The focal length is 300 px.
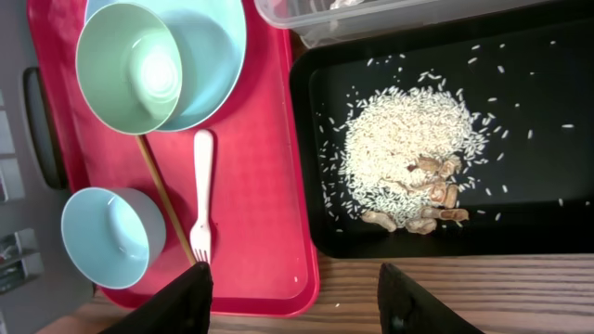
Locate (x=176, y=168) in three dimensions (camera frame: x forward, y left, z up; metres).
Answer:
(0.344, 0.134, -0.003)

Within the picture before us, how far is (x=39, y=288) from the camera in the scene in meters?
0.354

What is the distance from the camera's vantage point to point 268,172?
31.7cm

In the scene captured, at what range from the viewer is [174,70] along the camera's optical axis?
318 millimetres

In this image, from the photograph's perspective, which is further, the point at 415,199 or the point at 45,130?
the point at 45,130

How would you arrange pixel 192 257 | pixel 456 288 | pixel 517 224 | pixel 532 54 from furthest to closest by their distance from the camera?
pixel 192 257, pixel 456 288, pixel 517 224, pixel 532 54

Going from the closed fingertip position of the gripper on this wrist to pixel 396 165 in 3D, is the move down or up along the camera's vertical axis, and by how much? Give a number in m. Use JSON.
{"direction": "up", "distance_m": 0.035}

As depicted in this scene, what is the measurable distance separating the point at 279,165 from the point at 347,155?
0.231 ft

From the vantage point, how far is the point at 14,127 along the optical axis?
1.090 feet

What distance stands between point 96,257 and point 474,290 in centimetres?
41.9

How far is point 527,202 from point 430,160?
9.1 cm

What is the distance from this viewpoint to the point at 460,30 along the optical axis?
0.768 feet

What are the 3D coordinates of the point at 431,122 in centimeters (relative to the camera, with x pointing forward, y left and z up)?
(26.8, -12.2, 3.9)

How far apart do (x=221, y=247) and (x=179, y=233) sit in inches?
2.12

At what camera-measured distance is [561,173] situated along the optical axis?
0.829 ft

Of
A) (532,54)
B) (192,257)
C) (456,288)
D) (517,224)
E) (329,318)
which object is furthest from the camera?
(192,257)

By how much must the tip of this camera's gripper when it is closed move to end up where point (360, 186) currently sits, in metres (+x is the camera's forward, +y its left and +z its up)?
(0.200, -0.065, 0.015)

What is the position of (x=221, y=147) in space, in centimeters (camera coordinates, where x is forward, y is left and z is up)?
(32.5, 7.9, 2.0)

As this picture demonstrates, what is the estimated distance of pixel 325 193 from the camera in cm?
30.6

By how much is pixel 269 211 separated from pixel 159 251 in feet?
0.458

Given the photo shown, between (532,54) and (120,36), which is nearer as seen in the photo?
(532,54)

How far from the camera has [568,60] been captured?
0.781ft

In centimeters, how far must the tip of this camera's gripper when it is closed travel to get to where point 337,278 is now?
24.4

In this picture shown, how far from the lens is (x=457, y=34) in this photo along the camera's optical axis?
24.0 cm

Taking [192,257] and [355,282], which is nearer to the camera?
[355,282]

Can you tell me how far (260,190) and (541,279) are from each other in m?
0.277

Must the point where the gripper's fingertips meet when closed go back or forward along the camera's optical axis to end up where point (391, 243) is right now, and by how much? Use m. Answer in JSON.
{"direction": "forward", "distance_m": 0.187}
